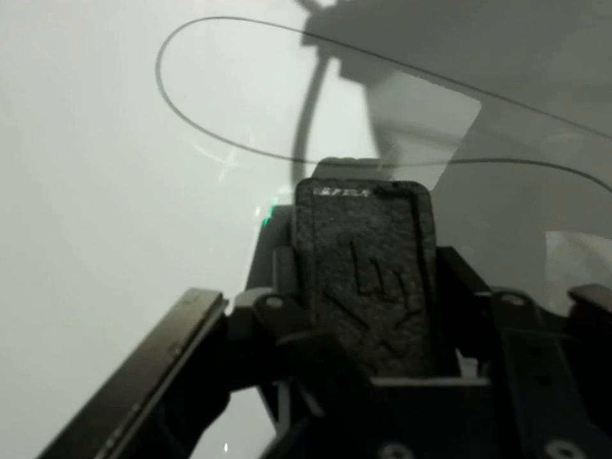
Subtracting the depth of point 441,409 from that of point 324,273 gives 2 inches.
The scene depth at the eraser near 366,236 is 6 inches.
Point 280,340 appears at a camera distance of 4 inches.
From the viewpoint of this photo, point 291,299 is 5 inches away.
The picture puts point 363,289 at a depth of 6 inches.
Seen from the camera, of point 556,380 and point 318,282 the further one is point 318,282.
